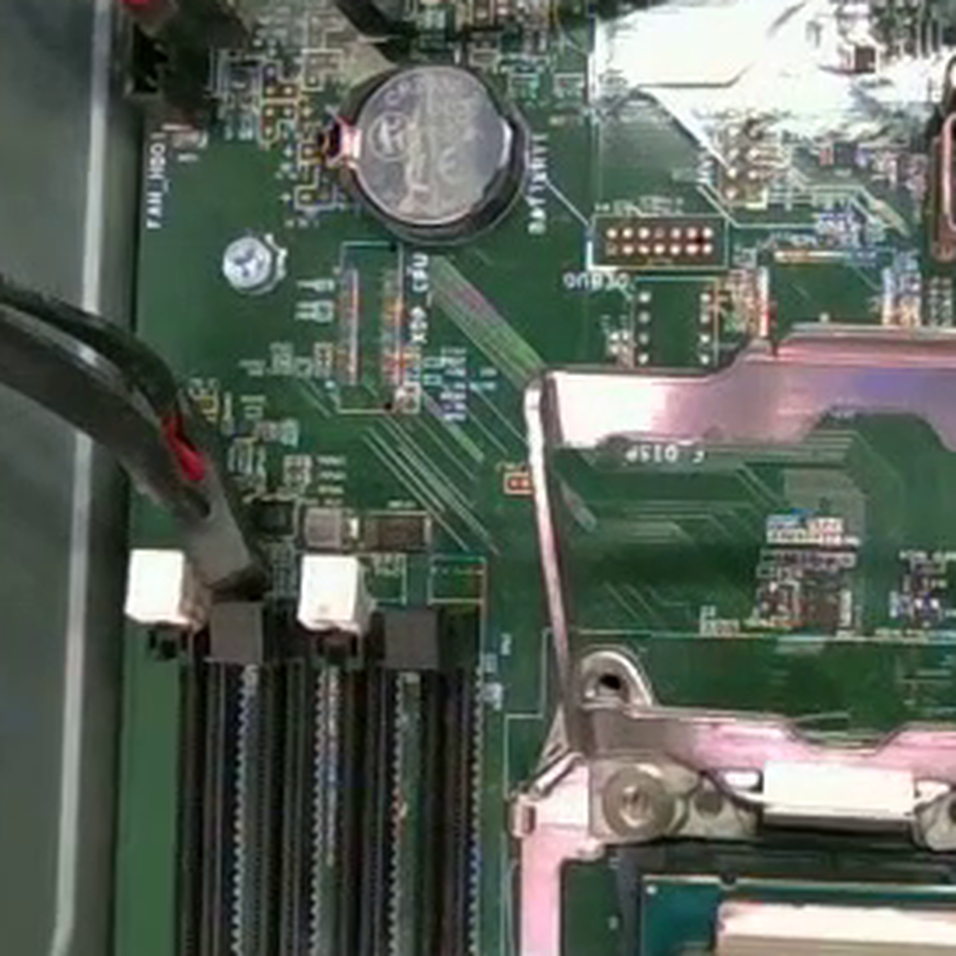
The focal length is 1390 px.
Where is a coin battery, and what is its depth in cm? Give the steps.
Position in the image: (435, 152)
Edge pixels: (365, 83), (499, 217)
Apparent size = √((499 - 365)² + (217 - 83)²) = 190 px
True size ≈ 2.2 cm
Distance = focal length · true size / apparent size = 1390 · 2.2 / 190 = 16.1 cm
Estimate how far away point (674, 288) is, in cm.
16.8
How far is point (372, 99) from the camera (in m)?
0.163
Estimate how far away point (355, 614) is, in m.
0.162
